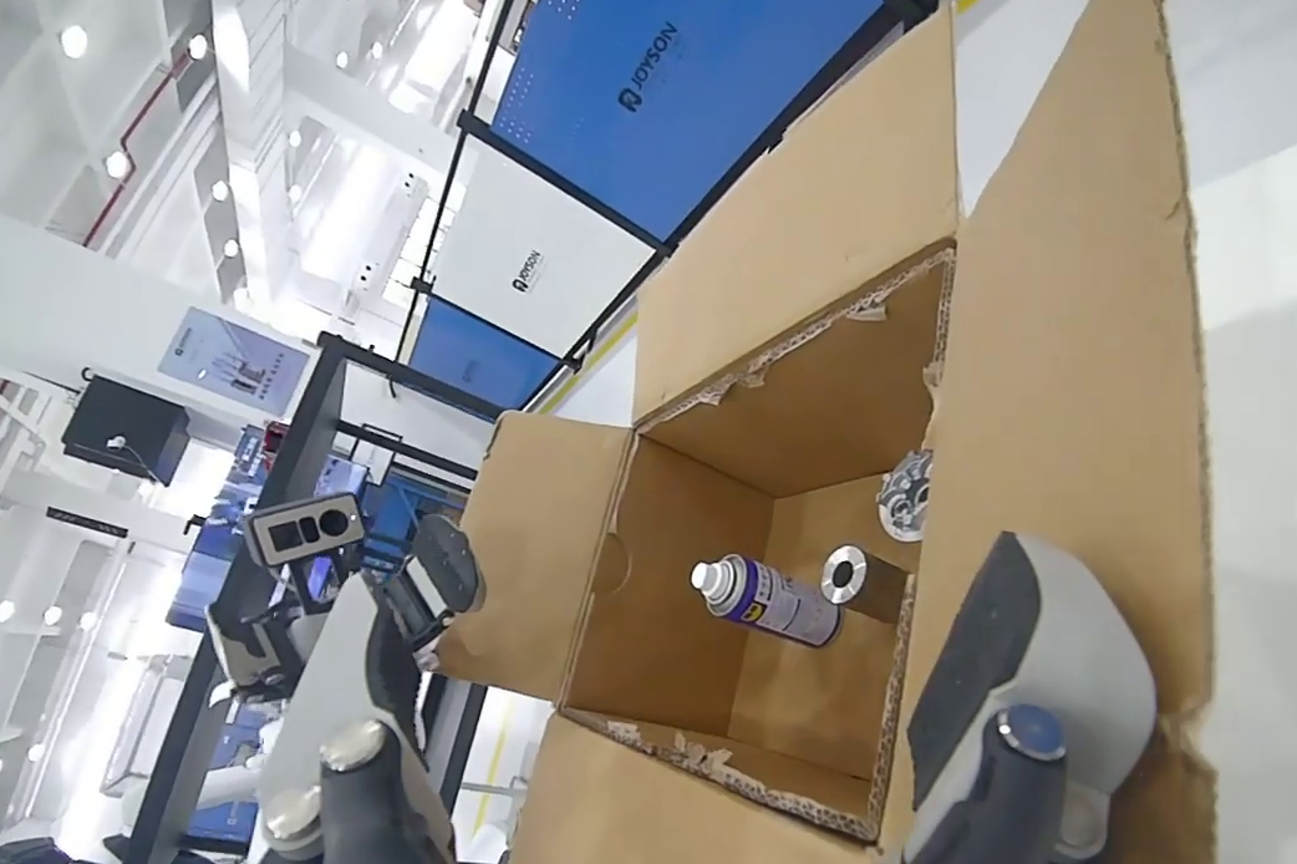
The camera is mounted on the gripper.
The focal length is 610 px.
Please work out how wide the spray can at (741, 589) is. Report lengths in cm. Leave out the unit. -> 4.0
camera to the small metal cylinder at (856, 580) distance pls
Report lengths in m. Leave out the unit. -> 0.367
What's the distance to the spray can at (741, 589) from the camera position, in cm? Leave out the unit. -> 39.4
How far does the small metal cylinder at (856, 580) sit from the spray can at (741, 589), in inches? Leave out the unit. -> 2.9
